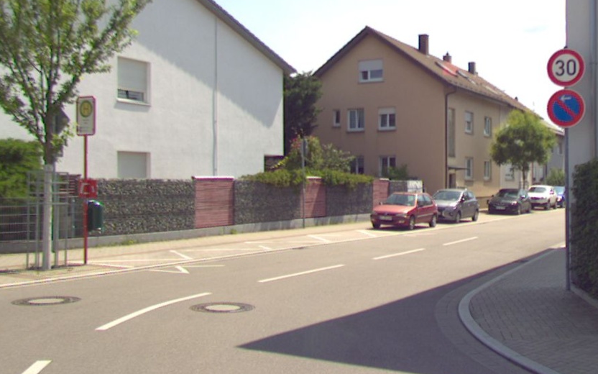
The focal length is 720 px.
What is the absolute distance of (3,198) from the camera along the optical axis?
57.6ft

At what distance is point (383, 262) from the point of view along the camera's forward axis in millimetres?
16048

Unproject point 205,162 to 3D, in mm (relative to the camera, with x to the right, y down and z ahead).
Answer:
(-3274, -844, 26543)

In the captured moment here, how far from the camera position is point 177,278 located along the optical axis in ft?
44.1

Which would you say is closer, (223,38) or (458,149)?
(223,38)

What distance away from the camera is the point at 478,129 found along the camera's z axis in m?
44.3

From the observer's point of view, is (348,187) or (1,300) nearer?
(1,300)

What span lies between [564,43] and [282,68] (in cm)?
2001

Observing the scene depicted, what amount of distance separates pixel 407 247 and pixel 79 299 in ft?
37.0

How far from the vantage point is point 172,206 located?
69.3 feet

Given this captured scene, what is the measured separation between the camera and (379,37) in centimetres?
4262

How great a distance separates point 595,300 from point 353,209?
20941mm

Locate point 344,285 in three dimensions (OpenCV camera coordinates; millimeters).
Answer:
(807, 1640, 12316)

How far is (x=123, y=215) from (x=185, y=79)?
24.4 feet

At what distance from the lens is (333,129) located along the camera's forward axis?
43.0 metres

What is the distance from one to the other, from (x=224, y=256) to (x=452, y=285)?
22.1 feet

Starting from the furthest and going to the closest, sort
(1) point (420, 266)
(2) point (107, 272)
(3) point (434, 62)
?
1. (3) point (434, 62)
2. (1) point (420, 266)
3. (2) point (107, 272)

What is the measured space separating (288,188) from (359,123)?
57.6 feet

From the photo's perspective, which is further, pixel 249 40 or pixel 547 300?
pixel 249 40

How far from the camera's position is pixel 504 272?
14581 millimetres

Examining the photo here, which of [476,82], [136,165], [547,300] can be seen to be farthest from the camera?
[476,82]

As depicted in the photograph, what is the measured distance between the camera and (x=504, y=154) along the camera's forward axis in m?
42.5

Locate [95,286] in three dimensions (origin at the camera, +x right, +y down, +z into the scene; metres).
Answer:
(-3.23, 1.57, 12.24)
